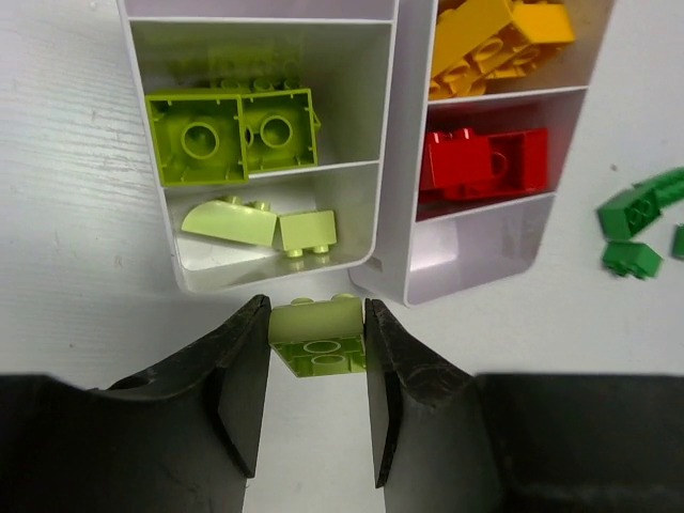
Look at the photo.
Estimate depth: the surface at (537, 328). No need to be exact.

14 inches

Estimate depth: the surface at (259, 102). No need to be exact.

7 inches

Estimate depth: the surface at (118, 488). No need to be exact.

2 inches

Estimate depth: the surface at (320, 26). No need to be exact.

6 inches

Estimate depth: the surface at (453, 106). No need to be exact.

7 inches

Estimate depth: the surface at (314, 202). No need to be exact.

11 inches

